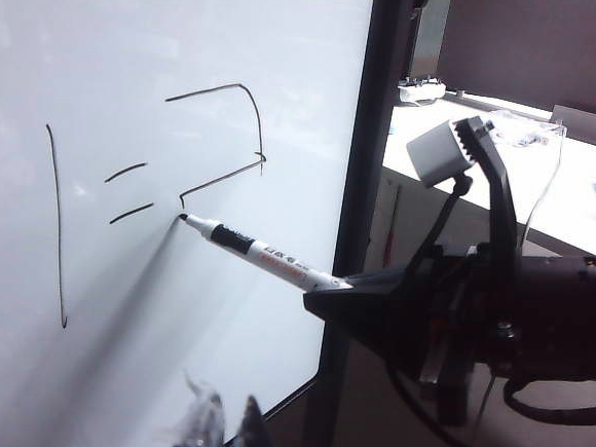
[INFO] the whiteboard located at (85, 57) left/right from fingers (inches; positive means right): -4
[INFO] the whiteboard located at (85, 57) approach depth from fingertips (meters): 0.19
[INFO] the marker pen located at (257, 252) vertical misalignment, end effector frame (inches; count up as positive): -3
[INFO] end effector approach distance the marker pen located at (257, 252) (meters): 0.18
